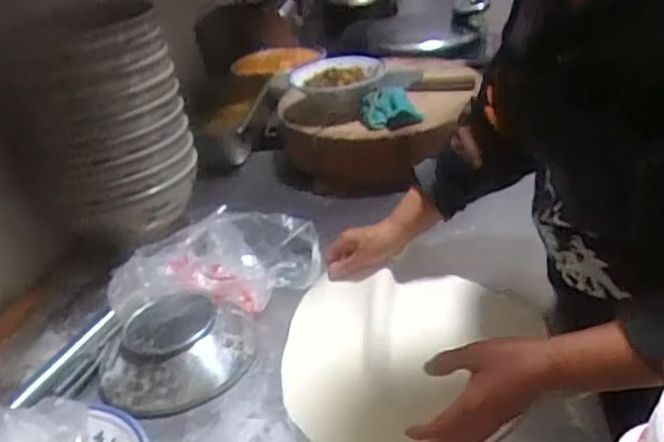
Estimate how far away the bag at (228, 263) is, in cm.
91.6
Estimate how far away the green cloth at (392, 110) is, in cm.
114.0
